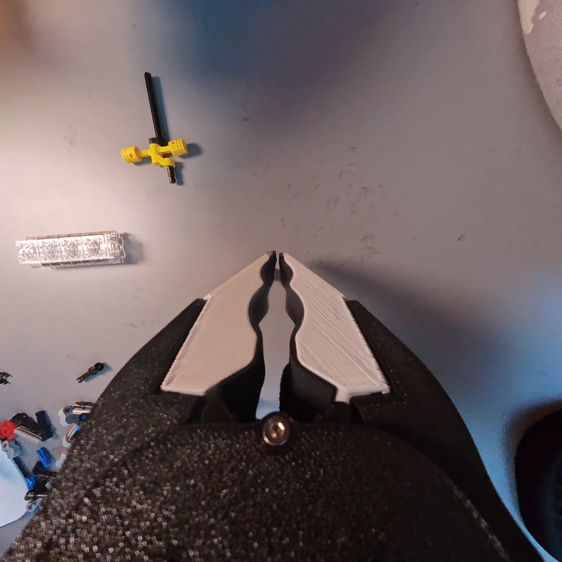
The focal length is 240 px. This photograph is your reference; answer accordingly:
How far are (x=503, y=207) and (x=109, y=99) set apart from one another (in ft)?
0.955

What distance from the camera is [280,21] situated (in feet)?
0.523

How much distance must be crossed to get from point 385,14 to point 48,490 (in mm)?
453

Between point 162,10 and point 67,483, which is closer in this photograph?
point 67,483

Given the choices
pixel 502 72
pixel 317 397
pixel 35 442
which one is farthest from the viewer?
pixel 35 442

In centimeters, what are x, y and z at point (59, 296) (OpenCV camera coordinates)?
(-17.8, 1.2, 18.9)

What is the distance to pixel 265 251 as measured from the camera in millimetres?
178

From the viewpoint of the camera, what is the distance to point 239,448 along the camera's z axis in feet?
0.161

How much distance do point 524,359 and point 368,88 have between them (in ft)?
0.744

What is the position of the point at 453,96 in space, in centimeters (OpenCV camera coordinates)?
(11.6, -12.5, 15.9)

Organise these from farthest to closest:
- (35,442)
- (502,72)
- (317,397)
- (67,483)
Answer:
1. (35,442)
2. (502,72)
3. (317,397)
4. (67,483)

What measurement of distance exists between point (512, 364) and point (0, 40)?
1.448 feet

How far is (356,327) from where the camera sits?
85mm

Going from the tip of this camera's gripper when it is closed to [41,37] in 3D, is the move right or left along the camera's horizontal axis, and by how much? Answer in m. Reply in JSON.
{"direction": "left", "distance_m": 0.170}

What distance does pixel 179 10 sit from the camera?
0.162 metres

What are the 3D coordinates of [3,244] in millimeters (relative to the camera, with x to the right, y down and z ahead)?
(-219, -29, 186)

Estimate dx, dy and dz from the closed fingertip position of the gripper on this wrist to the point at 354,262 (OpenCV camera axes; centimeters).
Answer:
(5.5, 0.1, 2.3)

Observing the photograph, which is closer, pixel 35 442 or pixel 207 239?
pixel 207 239

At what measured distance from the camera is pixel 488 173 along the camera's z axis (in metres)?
0.164

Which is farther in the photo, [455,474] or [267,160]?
[267,160]

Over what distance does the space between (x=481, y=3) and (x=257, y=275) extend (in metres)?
0.230

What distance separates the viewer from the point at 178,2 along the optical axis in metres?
0.161

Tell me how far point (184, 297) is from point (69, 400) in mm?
136

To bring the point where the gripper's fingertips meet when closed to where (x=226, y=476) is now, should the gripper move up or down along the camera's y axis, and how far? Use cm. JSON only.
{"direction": "down", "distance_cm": 5.2}

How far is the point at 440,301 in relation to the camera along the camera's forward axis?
0.575ft

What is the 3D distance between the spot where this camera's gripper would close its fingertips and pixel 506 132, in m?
0.176

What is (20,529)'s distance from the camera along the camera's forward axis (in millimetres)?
216
